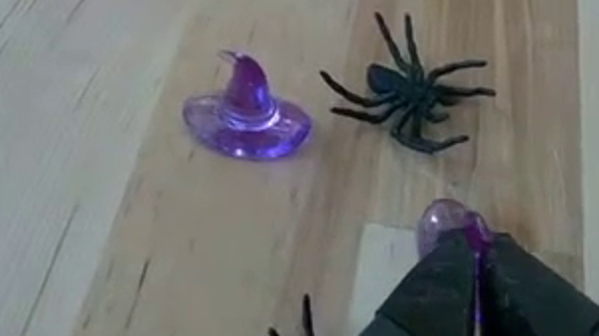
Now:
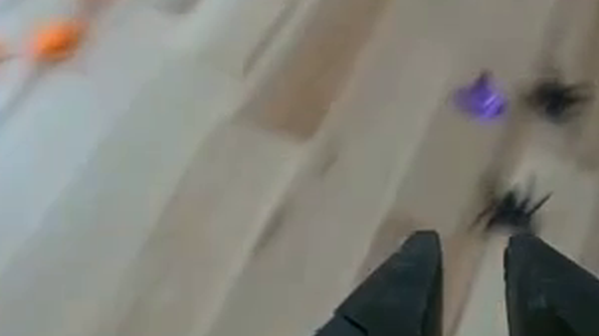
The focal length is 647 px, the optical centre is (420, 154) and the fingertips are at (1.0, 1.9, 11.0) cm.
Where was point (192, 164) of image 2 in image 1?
out of view
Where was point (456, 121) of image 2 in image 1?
[206, 167]
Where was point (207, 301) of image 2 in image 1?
out of view
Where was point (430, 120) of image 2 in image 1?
[139, 167]
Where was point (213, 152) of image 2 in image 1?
out of view
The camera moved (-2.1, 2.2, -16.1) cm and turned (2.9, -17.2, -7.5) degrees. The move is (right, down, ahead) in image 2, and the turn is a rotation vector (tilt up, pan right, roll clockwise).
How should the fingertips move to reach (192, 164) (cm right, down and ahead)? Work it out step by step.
Same point in image 1: out of view, so can't triangulate
Estimated depth: about 27.9 cm
Right of the camera = (x - centre x) * depth / focal length = (192 - 420) * 27.9 / 647 = -9.8 cm
Down from the camera = (y - centre y) * depth / focal length = (164 - 154) * 27.9 / 647 = 0.4 cm
From the fingertips = (right, down, depth) - fingertips = (-9.8, 0.4, 27.9) - (1.0, 1.9, 11.0) = (-10.8, -1.5, 16.9) cm
Between the fingers? no
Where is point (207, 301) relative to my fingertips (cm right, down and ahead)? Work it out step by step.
Same point in image 1: out of view, so can't triangulate
Estimated depth: about 24.7 cm
Right of the camera = (x - centre x) * depth / focal length = (207 - 420) * 24.7 / 647 = -8.1 cm
Down from the camera = (y - centre y) * depth / focal length = (301 - 154) * 24.7 / 647 = 5.6 cm
From the fingertips = (right, down, depth) - fingertips = (-8.1, 5.6, 24.7) - (1.0, 1.9, 11.0) = (-9.1, 3.7, 13.7) cm
Between the fingers? no
